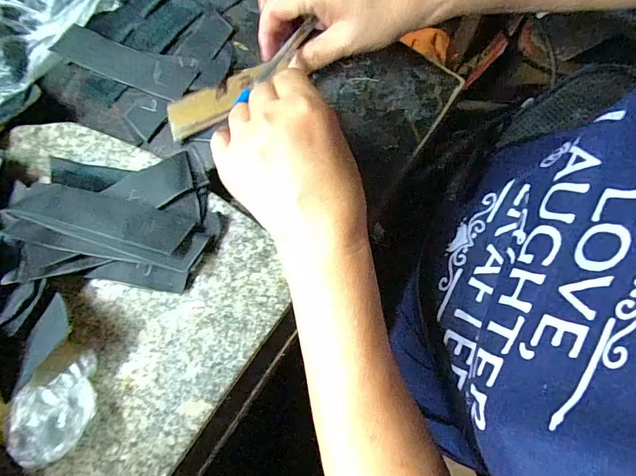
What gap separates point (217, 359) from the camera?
0.895ft

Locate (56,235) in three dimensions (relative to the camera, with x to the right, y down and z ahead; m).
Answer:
(-0.174, -0.002, 0.267)

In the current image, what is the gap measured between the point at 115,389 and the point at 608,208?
0.316 m

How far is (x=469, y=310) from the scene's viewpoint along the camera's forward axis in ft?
0.939

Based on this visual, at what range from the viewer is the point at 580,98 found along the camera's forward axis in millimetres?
333

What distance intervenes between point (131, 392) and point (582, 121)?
40.5 centimetres

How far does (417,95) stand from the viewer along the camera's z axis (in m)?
0.317

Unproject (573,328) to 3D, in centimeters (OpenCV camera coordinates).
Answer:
(12.1, 4.3, 18.9)

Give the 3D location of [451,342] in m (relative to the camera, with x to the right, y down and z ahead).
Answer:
(0.096, 0.075, 0.287)

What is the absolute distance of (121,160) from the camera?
0.992ft

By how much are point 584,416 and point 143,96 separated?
0.355 m

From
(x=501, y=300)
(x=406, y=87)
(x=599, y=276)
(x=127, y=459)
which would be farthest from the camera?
(x=406, y=87)

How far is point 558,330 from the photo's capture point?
195mm

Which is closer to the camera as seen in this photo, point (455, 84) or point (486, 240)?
point (486, 240)

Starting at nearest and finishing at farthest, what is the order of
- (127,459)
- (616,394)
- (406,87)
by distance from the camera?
(616,394), (127,459), (406,87)

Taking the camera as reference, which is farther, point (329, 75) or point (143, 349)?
point (329, 75)

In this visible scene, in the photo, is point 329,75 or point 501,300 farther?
point 329,75

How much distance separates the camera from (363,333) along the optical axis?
22.6 cm

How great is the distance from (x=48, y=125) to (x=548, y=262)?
36.2 cm

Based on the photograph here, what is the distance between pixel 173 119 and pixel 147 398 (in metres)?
0.206

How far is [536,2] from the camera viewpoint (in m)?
0.293

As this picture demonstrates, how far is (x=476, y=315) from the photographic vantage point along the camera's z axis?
28.3cm

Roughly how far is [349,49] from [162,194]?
0.172 m
